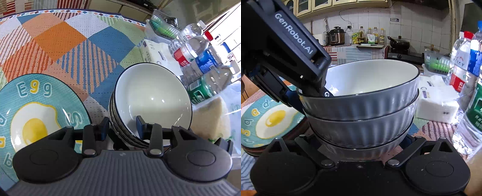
Quick one: depth of the white tissue pack @ 158,52? (in mm)
About 298 mm.
How far back from the lens is point 58,64? (in mm)
About 222 mm.
Is point 217,89 more than 100 mm from where the picture was taken? True or false?
True.
Which is closer to the camera if you compare the grey basket @ 163,22 and point 81,58?
Point 81,58.
Compute the depth of point 42,69 in camera coordinates. (in mm)
About 200 mm.
Need to know the nearer one: point 119,70 or point 177,21.
Point 119,70.
